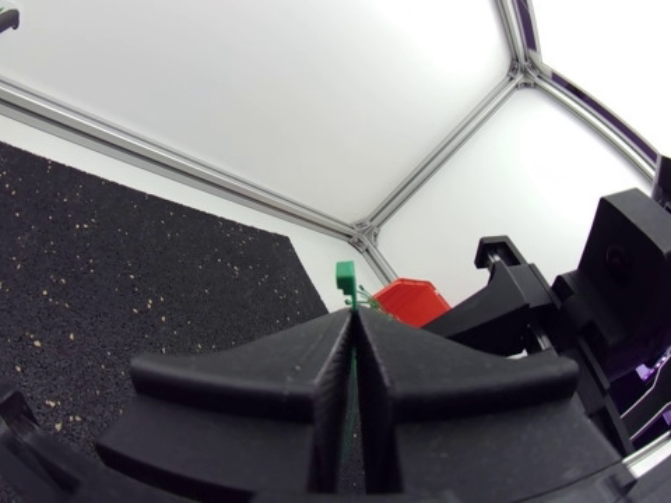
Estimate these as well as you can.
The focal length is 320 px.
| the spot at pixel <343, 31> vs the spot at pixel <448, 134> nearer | spot at pixel <343, 31> |
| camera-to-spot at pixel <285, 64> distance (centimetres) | 48.0 |
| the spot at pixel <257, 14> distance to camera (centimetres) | 38.3 |
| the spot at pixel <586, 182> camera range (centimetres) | 62.0 |
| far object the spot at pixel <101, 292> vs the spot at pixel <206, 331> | spot at pixel <206, 331> |
